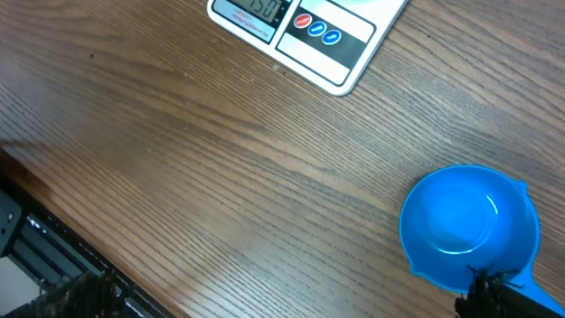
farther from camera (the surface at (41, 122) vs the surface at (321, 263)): The surface at (41, 122).
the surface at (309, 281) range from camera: 321 mm.
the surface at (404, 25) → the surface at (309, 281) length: 234 mm.
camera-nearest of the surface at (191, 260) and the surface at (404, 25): The surface at (404, 25).
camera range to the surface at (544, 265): 269 mm.
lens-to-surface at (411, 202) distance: 266 mm.
